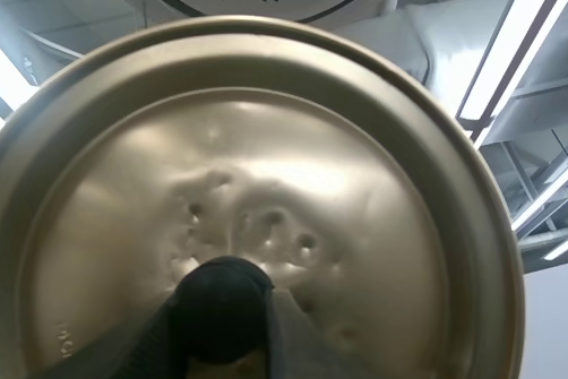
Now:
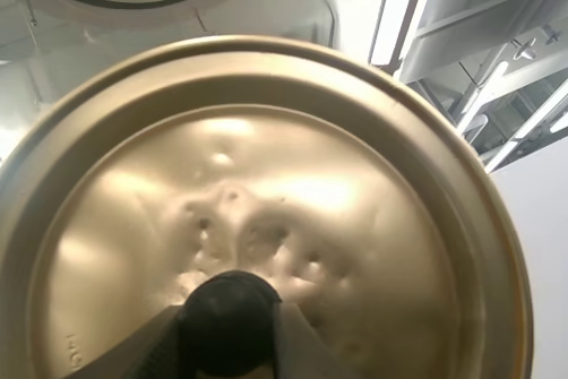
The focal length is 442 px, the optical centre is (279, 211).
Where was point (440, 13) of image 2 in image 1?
[543, 76]
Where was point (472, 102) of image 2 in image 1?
[560, 173]
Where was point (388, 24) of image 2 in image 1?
[485, 80]
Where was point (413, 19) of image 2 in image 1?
[513, 78]
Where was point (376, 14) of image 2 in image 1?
[473, 68]
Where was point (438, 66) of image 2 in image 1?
[529, 130]
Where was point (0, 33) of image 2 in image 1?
[112, 37]
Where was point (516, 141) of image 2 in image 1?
out of view
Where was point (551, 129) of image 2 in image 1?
out of view
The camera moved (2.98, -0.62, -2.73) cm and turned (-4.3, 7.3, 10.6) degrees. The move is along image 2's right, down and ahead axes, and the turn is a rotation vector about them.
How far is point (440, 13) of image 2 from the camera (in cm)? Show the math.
Same point in image 1: (543, 76)
Lens distortion: small
With the camera's turn undone = (543, 76) rotated by (4.3, -7.3, -10.6) degrees = (448, 8)
Disparity in x = 448 - 440 = 8 px, too small to triangulate
Depth: about 220.9 cm
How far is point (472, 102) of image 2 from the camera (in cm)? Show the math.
Same point in image 1: (560, 173)
Lens distortion: small
With the camera's turn undone = (560, 173) rotated by (4.3, -7.3, -10.6) degrees = (476, 100)
Disparity in x = 476 - 472 = 4 px, too small to triangulate
Depth: about 361.7 cm
